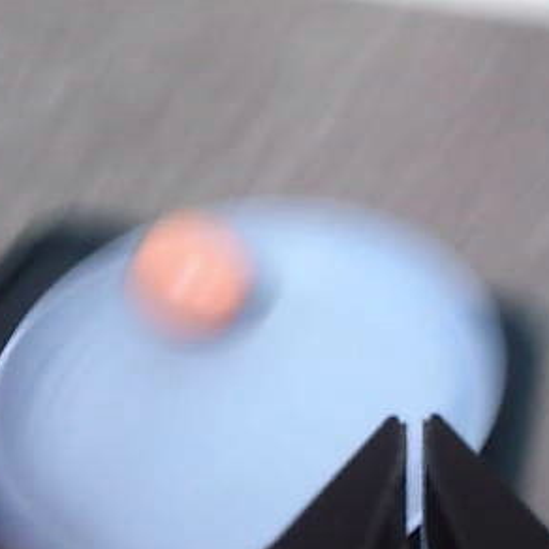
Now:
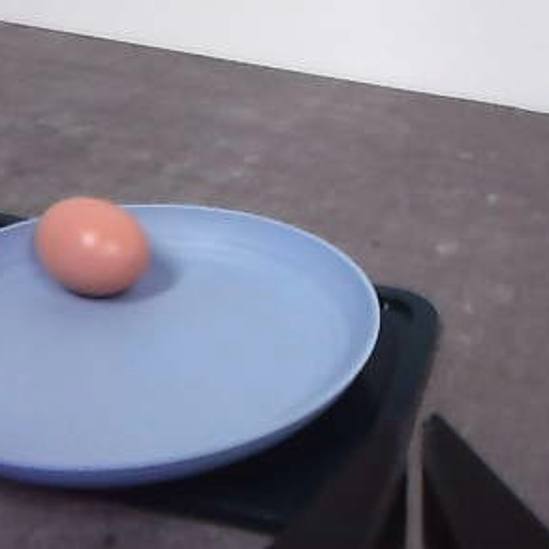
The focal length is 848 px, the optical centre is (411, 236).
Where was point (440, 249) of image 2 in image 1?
[543, 227]
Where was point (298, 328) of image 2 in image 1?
[406, 354]
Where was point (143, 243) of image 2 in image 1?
[246, 268]
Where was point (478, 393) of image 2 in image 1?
out of view
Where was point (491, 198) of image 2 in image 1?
out of view
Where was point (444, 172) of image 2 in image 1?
[538, 118]
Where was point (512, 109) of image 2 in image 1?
out of view
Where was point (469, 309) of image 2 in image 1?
out of view
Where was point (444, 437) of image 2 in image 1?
on the gripper
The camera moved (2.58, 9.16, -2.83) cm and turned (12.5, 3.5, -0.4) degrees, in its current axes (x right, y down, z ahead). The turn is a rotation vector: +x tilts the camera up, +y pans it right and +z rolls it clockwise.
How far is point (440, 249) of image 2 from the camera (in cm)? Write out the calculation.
Match in image 1: (543, 227)
Lens distortion: small
Without the rotation = (543, 227) rotated by (-12.5, -3.5, 0.4) degrees = (492, 415)
Disparity in y = 415 - 249 = 166 px
Pixels from centre = 415 - 236 = 179 px
Depth = (focal length × move down - pixels from centre × move ahead) / disparity = (848 × 9.16 - 179 × (-2.83)) / 166 = (7767.68 - (-506.57)) / 166 = 8274.25 / 166 = 49.8 cm
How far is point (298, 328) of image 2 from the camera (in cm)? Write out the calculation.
Match in image 1: (406, 354)
Lens distortion: small
Without the rotation = (406, 354) rotated by (-12.5, -3.5, 0.4) degrees = (351, 552)
Disparity in y = 552 - 328 = 224 px
Pixels from centre = 552 - 236 = 316 px
Depth = (focal length × move down - pixels from centre × move ahead) / disparity = (848 × 9.16 - 316 × (-2.83)) / 224 = (7767.68 - (-894.28)) / 224 = 8661.96 / 224 = 38.7 cm
